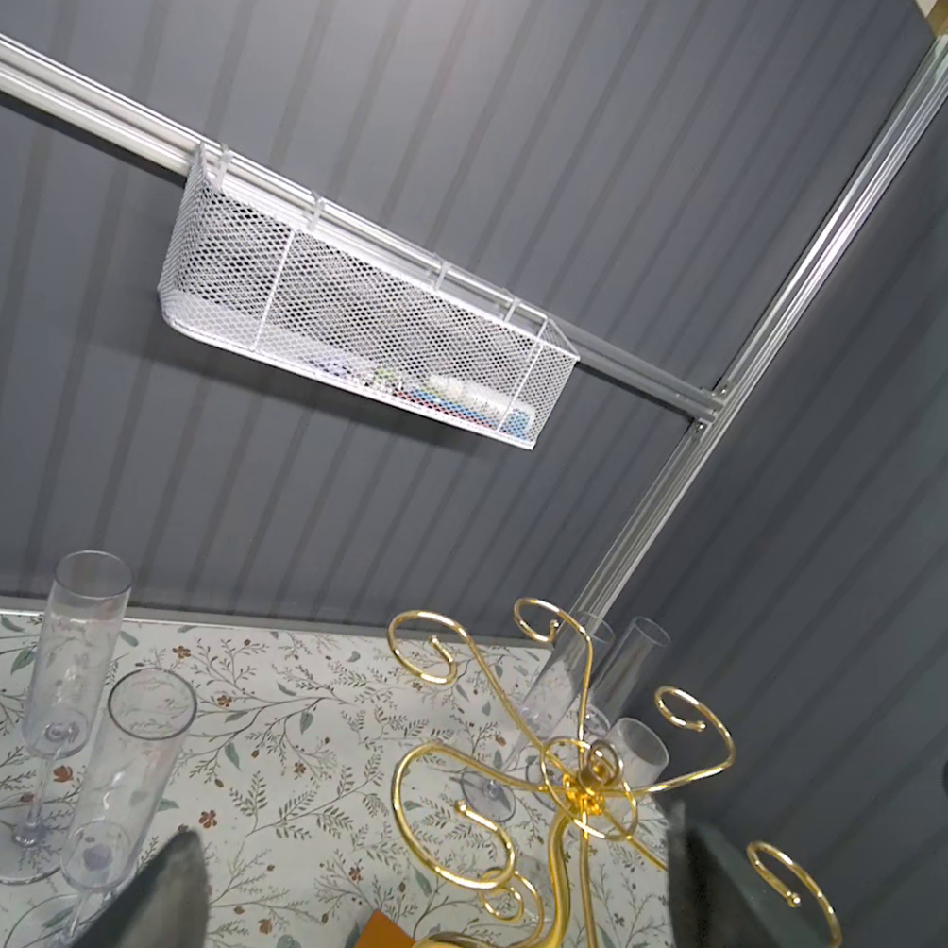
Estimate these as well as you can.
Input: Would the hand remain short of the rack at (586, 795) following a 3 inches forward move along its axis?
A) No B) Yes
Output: B
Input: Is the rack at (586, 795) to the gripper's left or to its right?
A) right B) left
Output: A
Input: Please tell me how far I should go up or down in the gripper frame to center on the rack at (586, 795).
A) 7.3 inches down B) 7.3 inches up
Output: A
